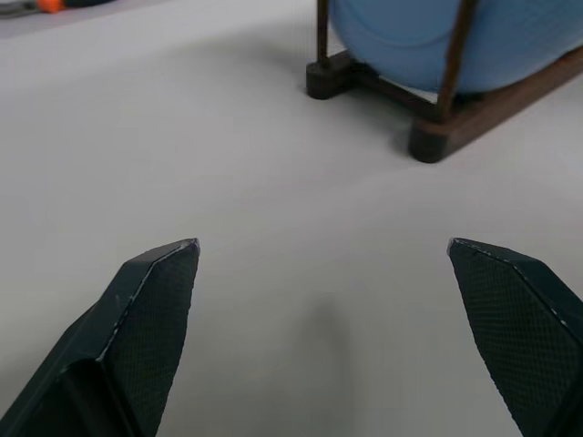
So is the spot at 471,51 further from the camera than 3 in, would you say? True or false?
Answer:
True.
Measure how far the spot at 167,260 and the spot at 317,107 are from each other. (in inches) Number only.
Answer:
7.9
Determine the distance from the spot at 372,77 to the spot at 471,51. (in inches) Number only.
Answer:
3.4
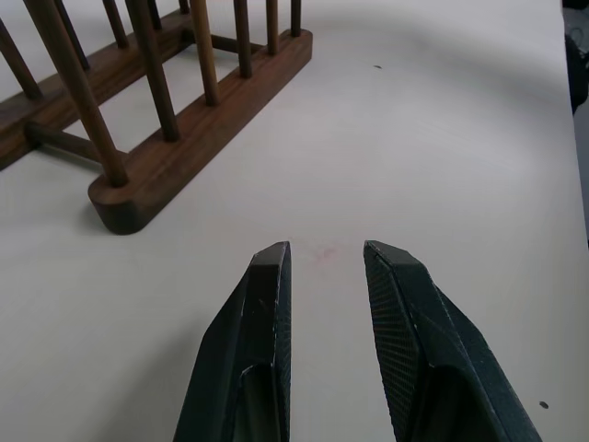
So is the spot at 197,374 further from the camera than 1 in, would you say? True or false?
Answer:
True.
Measure how far the spot at 197,374 and the spot at 280,275 are from each other. (in inches) Number only.
Answer:
1.0
Determine the distance from the spot at 155,198 to the spot at 128,56. (in inches) Number only.
Answer:
5.8
